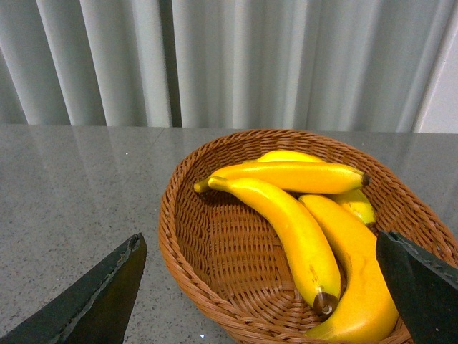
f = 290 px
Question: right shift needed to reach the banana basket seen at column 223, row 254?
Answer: no

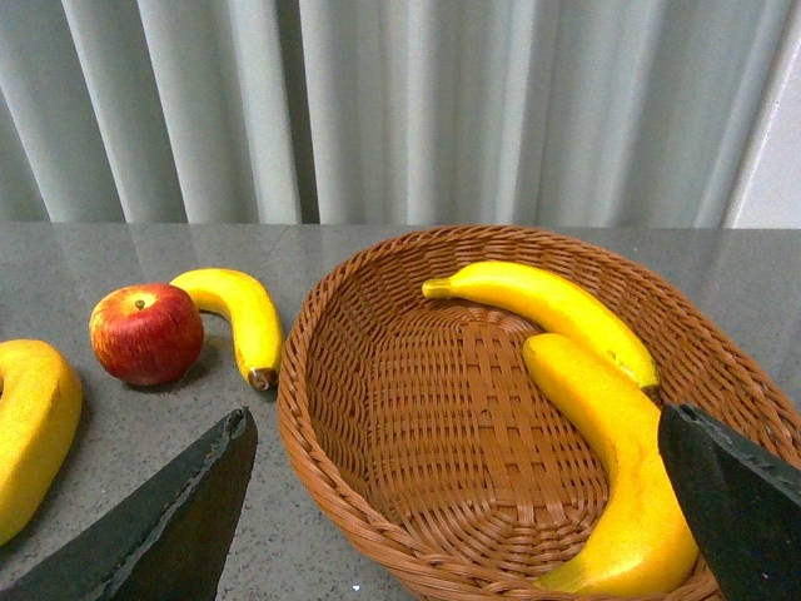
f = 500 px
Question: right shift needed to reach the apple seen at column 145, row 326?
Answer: no

